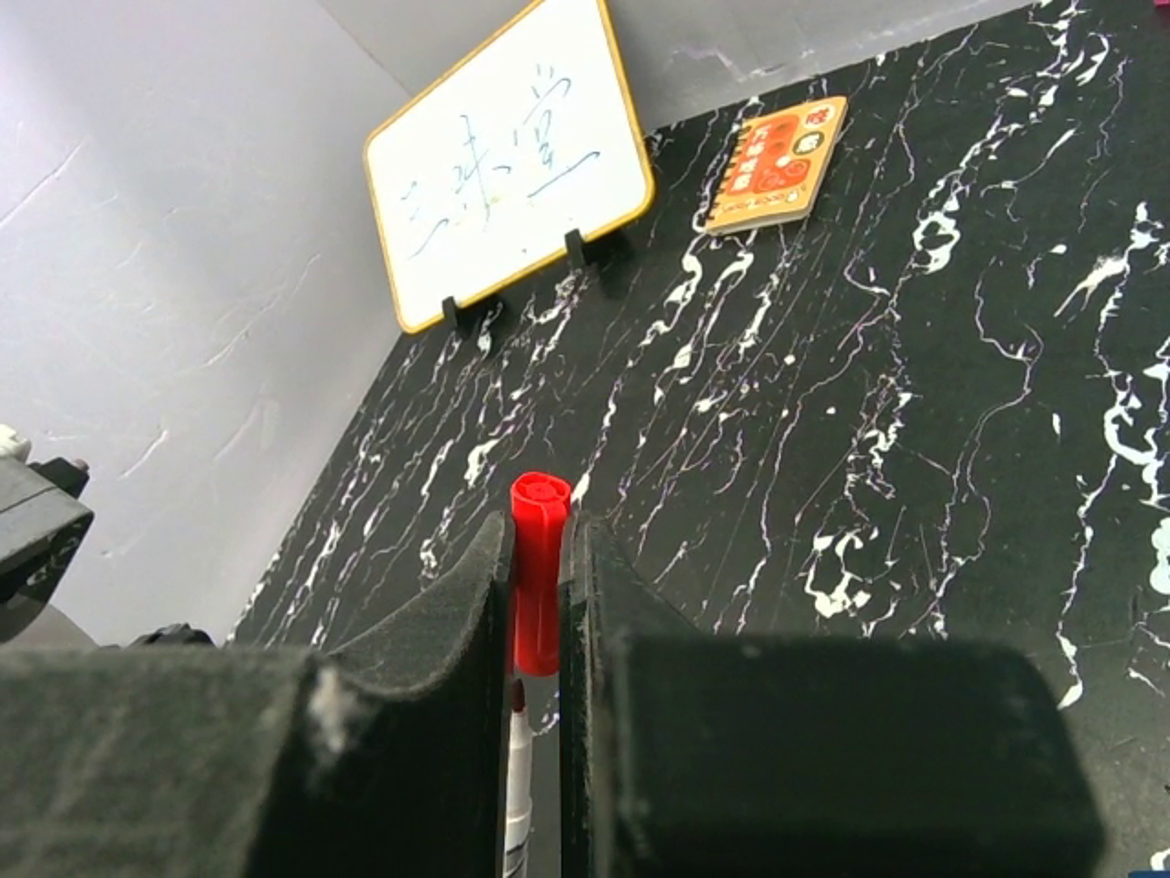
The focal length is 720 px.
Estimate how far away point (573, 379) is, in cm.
53.3
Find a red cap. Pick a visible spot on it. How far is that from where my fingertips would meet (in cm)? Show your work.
Where the fingertips would meet: pixel (547, 527), depth ~ 14.9 cm
Red cap: pixel (538, 494), depth ~ 14.2 cm
Ahead = object depth - fingertip depth = 14.2 - 14.9 = -0.7 cm
Right of the fingertips ~ -0.1 cm
Down from the fingertips ~ -0.7 cm
Straight-line distance = sqrt(ahead**2 + right**2 + down**2) = sqrt((-0.7)**2 + (-0.1)**2 + (-0.7)**2) = 1.0 cm
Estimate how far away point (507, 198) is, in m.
0.62
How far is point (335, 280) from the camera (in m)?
0.76
